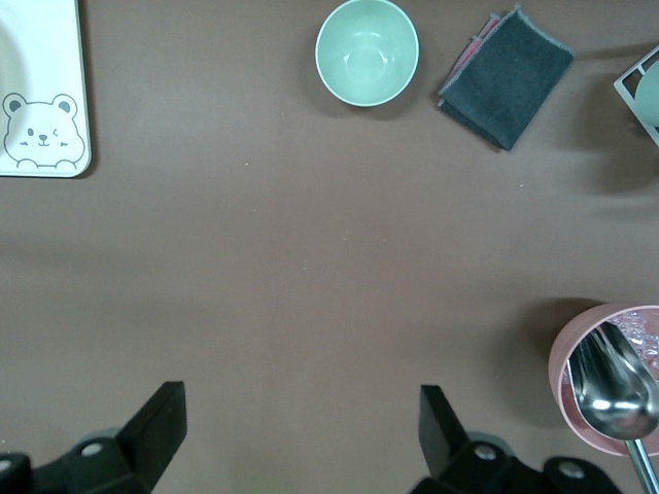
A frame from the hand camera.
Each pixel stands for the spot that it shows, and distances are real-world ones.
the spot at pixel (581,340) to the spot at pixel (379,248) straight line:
284mm
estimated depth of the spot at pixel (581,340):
507mm
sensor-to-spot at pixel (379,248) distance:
551mm
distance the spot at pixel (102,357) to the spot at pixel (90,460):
594mm
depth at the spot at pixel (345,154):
531mm
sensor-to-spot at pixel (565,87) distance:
501mm
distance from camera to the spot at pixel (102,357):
606mm
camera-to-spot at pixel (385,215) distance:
543mm
